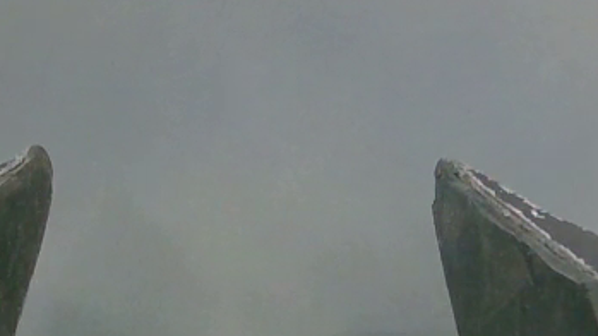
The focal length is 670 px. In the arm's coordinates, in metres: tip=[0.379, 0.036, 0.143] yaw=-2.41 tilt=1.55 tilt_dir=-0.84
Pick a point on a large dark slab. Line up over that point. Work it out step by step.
Large dark slab: at (244, 31)
Spot straight below the gripper: (206, 314)
Error right in the picture ~ 0.006 m
Error up in the picture ~ 0.121 m
Picture right, in the arm's axes = (cos(yaw), sin(yaw)) = (cos(-2.41), sin(-2.41)) = (-0.744, -0.668)
Picture up, in the arm's axes = (-sin(yaw), cos(yaw)) = (0.668, -0.744)
Move = error right * picture right + error up * picture up = 0.006 * (-0.744, -0.668) + 0.121 * (0.668, -0.744) = (0.076, -0.094) m
Goal = tip + move = (0.379, 0.036) + (0.076, -0.094) = (0.455, -0.058) m
Distance to move = sqrt(0.076**2 + (-0.094)**2) = 0.121 m
Lined up before moving (within 0.02 m)? 0.121 >= 0.02, so no
